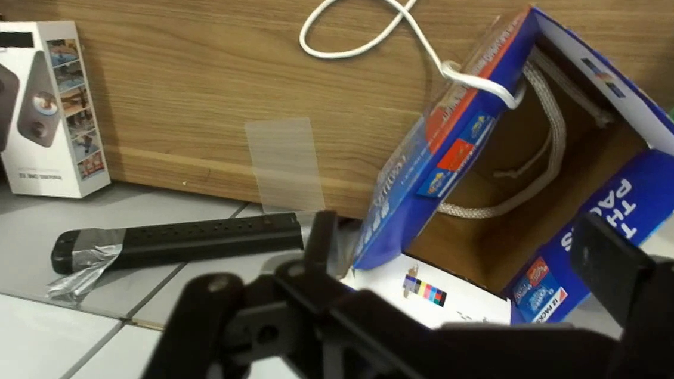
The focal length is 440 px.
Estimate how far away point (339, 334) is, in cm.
9.0
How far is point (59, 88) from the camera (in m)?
0.565
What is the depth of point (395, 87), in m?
0.542
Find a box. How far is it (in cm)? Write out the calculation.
Pixel: (44, 123)
Endpoints: (19, 22), (56, 196)
Apparent size = √((56 − 19)² + (196 − 22)²) = 178 px
True size ≈ 23.0 cm
Distance = focal length × true size ÷ apparent size = 440 × 23.0 ÷ 178 = 56.9 cm
